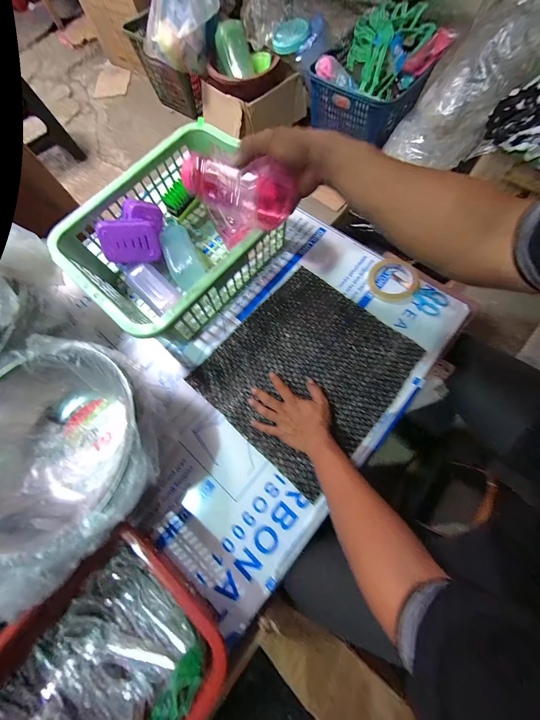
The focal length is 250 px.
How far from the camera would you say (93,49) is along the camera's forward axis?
145.8cm

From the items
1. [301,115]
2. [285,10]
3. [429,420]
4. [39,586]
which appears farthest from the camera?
[301,115]

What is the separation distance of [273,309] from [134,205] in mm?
338

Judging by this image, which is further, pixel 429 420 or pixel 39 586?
pixel 429 420

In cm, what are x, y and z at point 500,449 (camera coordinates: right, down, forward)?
(45.0, 17.5, 48.7)

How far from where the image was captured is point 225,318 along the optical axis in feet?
1.784

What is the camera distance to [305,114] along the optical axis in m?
1.233

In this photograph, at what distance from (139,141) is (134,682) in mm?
1922

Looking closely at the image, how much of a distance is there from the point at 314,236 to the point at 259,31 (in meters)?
1.123

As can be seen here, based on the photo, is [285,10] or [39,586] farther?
[285,10]

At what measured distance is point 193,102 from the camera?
1.276 meters

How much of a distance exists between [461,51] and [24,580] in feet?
5.564

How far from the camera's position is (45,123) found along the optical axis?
45.61 inches

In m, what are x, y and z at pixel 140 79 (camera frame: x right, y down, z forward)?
(-0.726, -1.577, 1.402)

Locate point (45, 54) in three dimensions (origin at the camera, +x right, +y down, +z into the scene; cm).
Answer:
(-131.9, -179.6, 146.7)

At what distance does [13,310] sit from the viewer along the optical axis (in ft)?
1.231

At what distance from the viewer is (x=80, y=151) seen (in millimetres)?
1271

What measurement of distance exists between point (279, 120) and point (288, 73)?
15.8 cm

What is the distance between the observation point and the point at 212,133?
0.507 m

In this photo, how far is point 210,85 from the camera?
1114 millimetres

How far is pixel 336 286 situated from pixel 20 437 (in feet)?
2.065

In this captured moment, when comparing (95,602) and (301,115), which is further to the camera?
(301,115)

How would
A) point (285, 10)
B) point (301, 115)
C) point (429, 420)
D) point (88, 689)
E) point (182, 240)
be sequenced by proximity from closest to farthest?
point (88, 689), point (182, 240), point (429, 420), point (285, 10), point (301, 115)
